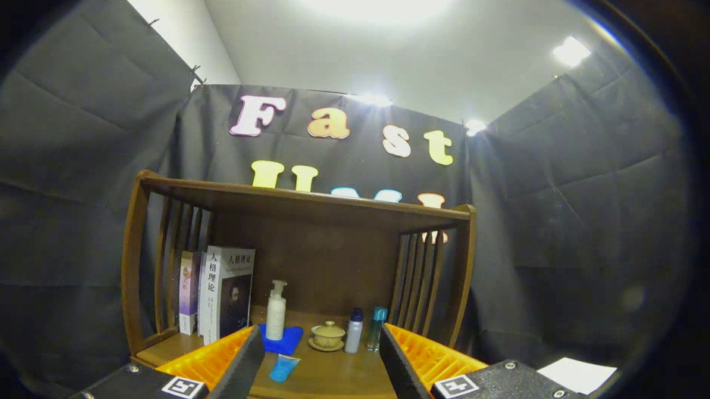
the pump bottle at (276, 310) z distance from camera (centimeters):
49.9
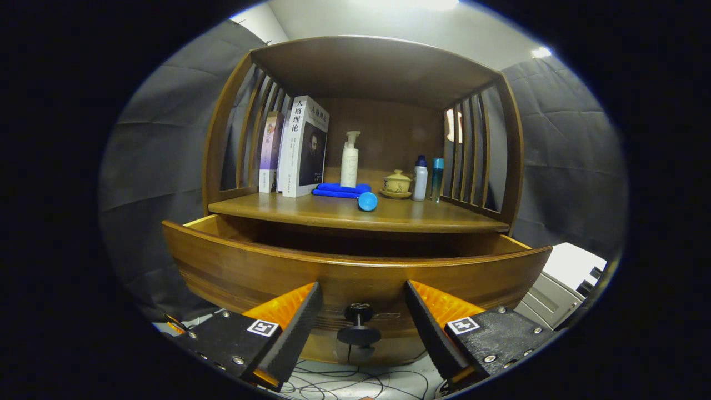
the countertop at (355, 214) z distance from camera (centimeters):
27.6
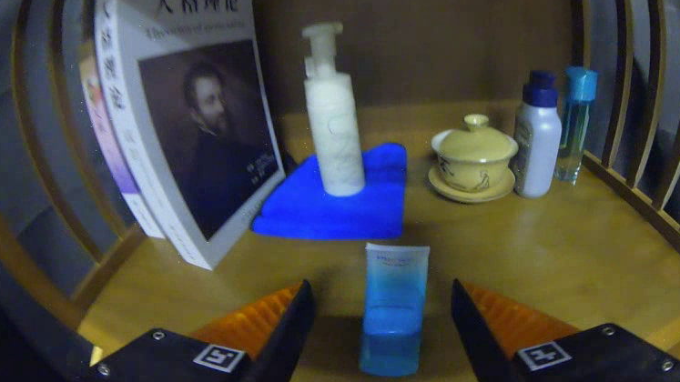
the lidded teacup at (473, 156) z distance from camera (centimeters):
23.2
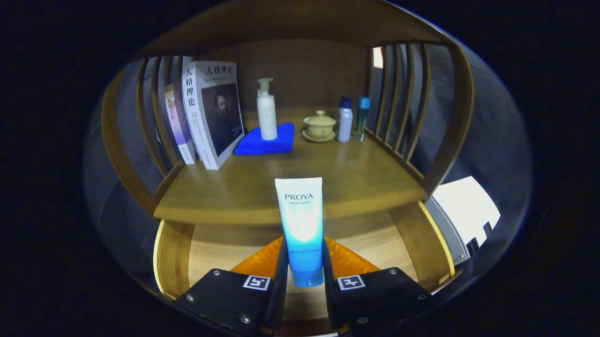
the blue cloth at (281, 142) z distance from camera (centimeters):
34.9
